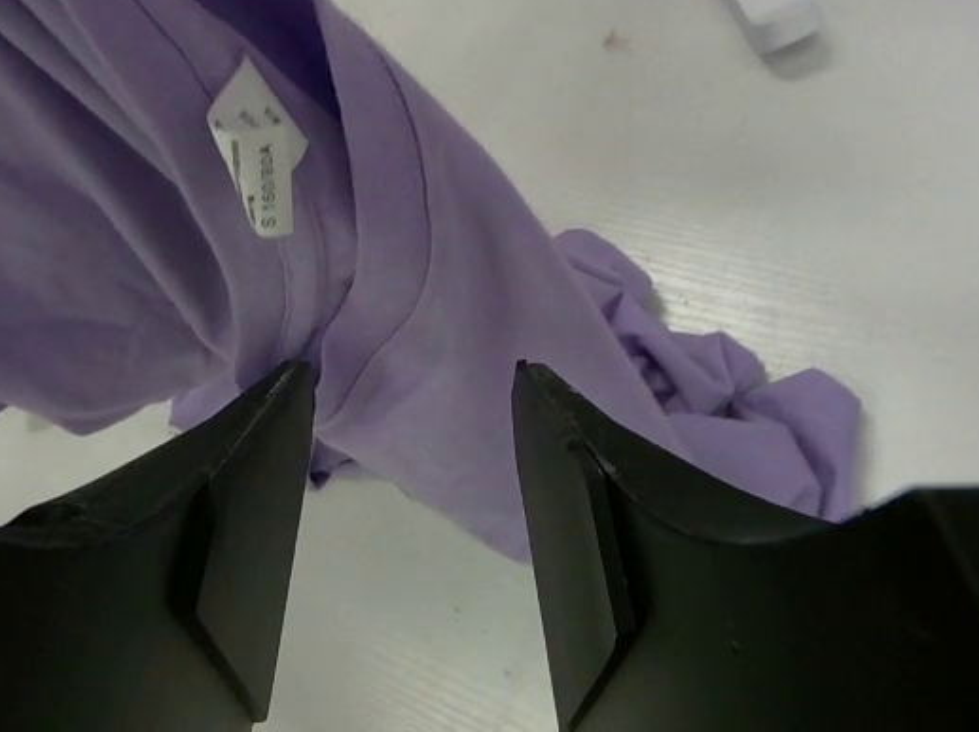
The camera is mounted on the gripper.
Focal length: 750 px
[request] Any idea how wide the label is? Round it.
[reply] About 2 cm.
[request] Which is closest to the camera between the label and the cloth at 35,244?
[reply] The label is closer.
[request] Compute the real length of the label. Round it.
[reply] I make the label about 3 cm.
